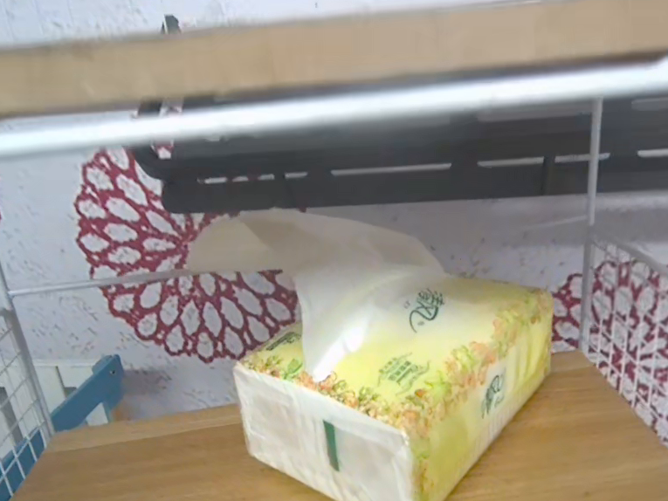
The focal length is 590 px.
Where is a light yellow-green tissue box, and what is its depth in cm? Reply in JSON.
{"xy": [376, 434], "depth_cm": 21.1}
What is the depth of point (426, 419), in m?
0.210
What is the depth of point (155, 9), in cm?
44.0
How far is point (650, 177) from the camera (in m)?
0.327
